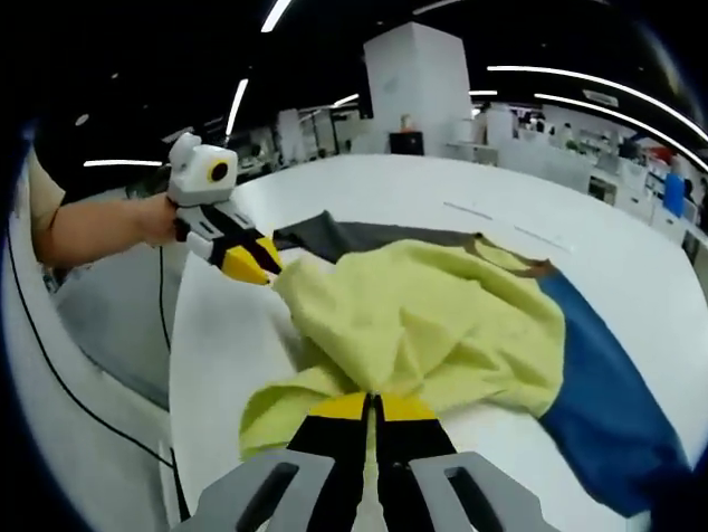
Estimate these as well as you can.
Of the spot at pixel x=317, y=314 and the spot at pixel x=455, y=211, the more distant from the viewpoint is the spot at pixel x=455, y=211.
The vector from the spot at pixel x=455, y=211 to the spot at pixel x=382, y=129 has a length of 319 centimetres.
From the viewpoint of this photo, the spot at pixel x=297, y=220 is 53 centimetres away.
